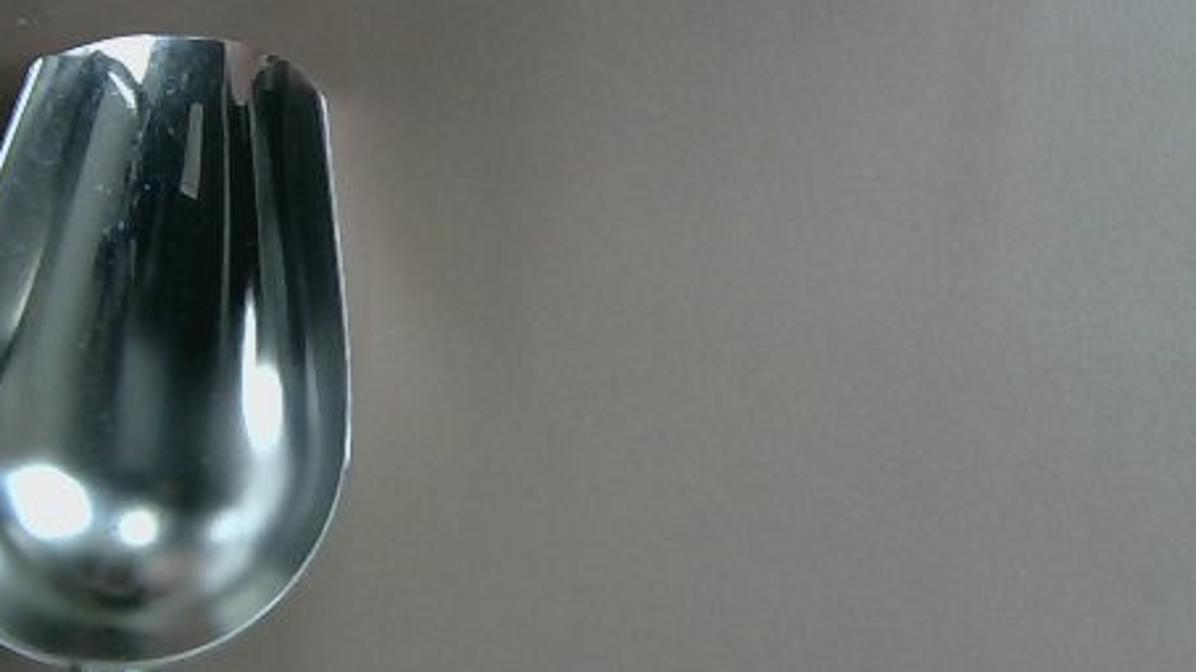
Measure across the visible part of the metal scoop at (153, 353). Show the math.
Actual size ≈ 14.8 cm
Edge pixels: (62, 664), (243, 47)
Size in the image = sqrt((243 - 62)^2 + (664 - 47)^2) = 643 px
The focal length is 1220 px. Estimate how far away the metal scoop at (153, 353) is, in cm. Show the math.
Depth = focal length * actual size / size in the image = 1220 * 14.8 / 643 = 28.1 cm
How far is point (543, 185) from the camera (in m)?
0.319
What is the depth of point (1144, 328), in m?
0.335
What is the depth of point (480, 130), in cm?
31.8
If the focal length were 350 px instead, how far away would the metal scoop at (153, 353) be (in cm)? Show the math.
Depth = focal length * actual size / size in the image = 350 * 14.8 / 643 = 8.1 cm
